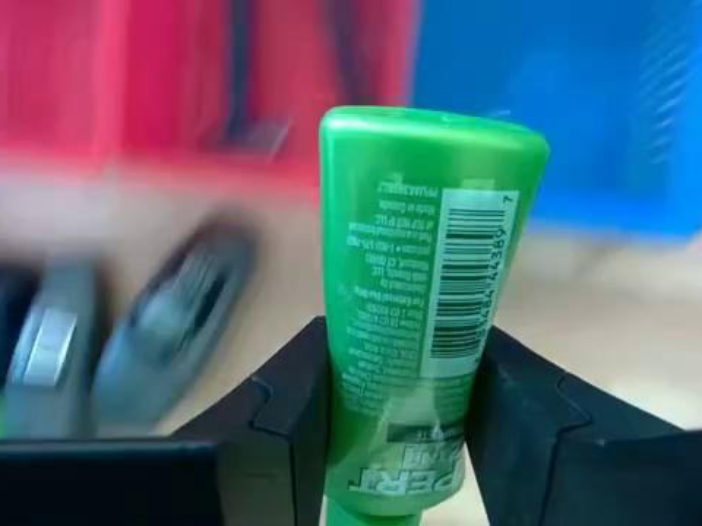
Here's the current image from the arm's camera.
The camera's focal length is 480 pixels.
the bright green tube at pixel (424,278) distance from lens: 70 mm.
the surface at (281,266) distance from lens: 246 mm.
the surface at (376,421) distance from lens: 80 mm.
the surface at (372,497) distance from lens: 84 mm.
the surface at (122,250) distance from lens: 258 mm.
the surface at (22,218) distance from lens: 264 mm.
